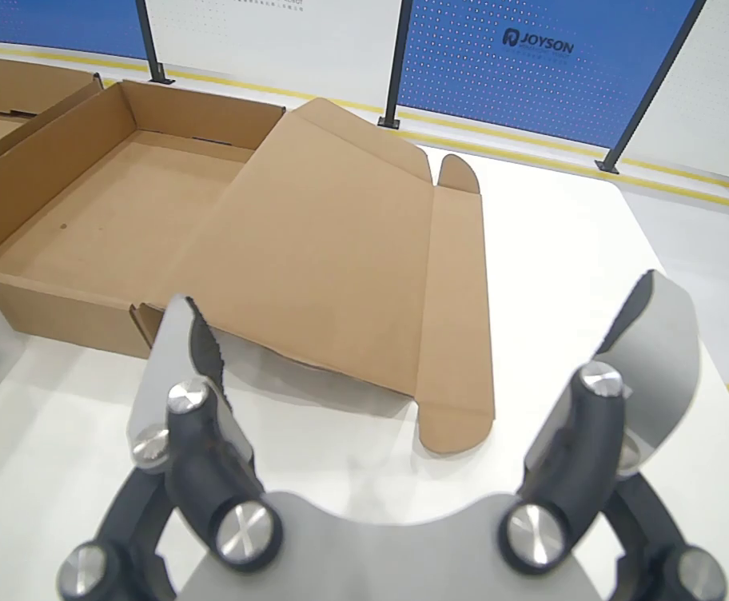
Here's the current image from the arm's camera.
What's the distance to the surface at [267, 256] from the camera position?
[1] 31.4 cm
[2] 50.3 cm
1
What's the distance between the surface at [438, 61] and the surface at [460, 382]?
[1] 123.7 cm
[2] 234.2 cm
2
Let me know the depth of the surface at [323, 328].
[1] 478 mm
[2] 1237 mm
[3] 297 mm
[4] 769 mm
3
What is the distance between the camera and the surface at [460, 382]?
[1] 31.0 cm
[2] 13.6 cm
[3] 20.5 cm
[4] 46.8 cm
1
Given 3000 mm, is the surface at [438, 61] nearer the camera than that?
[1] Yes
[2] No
1
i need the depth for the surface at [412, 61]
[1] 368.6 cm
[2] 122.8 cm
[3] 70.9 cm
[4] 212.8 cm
4
